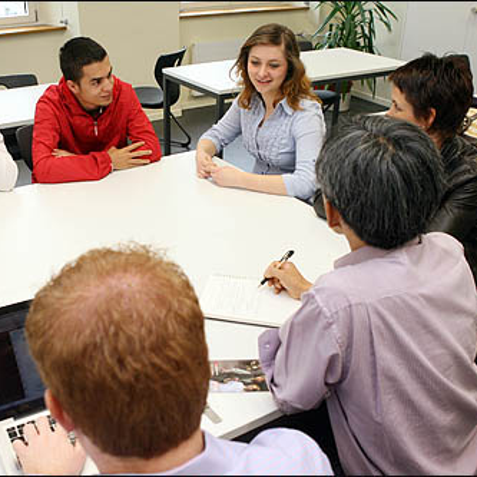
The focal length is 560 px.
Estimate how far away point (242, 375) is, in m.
1.019
